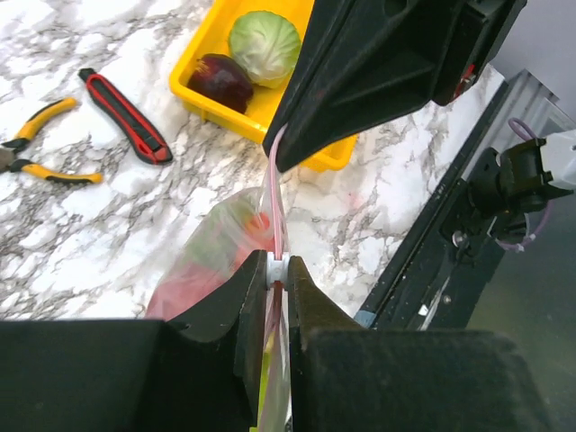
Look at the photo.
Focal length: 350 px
Query: depth from camera for the point at (511, 59)
Result: 685 mm
Query: Which is farther out, the point at (432, 60) or the point at (116, 99)?
Result: the point at (116, 99)
Query: Is the point at (325, 133) less than 70 mm from the camera? Answer yes or no.
Result: no
Query: Check whether the distance from the camera to the point at (247, 20) exceeds 740 mm. Answer yes or no.
Result: no
